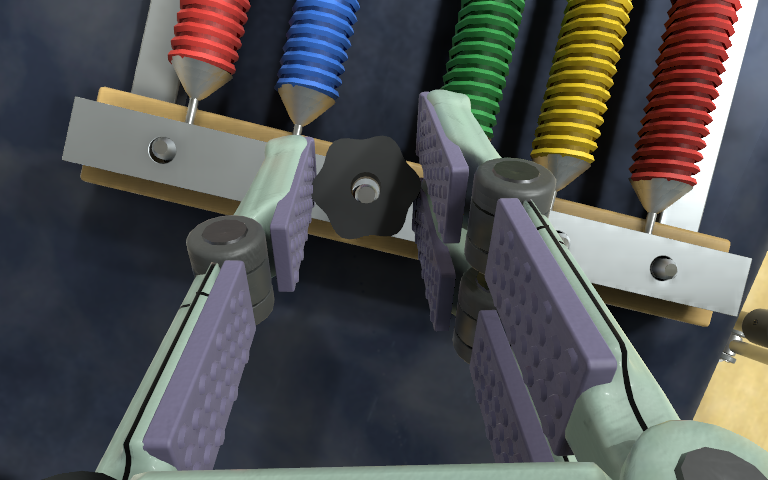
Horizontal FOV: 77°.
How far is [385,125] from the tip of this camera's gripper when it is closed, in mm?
113

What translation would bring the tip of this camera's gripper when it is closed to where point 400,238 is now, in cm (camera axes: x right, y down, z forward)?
(1.1, 1.2, 5.8)

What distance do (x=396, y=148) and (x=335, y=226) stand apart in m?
0.028

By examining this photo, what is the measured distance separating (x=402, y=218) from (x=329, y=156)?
0.087 feet

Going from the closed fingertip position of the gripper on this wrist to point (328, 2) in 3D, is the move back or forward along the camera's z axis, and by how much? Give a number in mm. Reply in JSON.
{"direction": "forward", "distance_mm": 58}

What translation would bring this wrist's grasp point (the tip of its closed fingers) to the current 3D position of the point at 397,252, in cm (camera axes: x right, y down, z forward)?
(1.1, 1.7, 7.8)

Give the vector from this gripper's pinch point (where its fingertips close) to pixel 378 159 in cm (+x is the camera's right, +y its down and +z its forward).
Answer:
(0.3, -1.0, 0.6)

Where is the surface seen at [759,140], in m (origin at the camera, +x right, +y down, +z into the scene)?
(0.187, -0.050, 0.243)

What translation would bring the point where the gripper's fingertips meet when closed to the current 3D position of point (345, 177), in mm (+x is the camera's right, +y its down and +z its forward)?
(-6, -5, 6)

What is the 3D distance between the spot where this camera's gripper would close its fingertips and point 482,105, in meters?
0.087

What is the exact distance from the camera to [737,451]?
0.044 metres

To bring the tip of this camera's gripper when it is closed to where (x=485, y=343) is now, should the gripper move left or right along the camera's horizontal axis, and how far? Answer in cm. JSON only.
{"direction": "right", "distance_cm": 2.5}

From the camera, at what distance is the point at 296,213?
0.359 feet

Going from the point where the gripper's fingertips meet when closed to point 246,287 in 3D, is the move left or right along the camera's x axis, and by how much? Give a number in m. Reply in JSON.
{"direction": "left", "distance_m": 0.021}

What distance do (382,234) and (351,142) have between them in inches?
1.06

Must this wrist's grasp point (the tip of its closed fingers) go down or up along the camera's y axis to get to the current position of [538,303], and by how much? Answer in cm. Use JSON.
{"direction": "down", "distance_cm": 2.1}

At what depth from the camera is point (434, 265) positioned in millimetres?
116

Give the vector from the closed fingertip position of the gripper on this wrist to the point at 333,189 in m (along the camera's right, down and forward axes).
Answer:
(-0.009, -0.002, 0.006)

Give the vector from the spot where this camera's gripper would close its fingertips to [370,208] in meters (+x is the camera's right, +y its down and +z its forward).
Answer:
(0.001, 0.003, 0.007)

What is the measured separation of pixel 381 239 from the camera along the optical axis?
0.679 ft
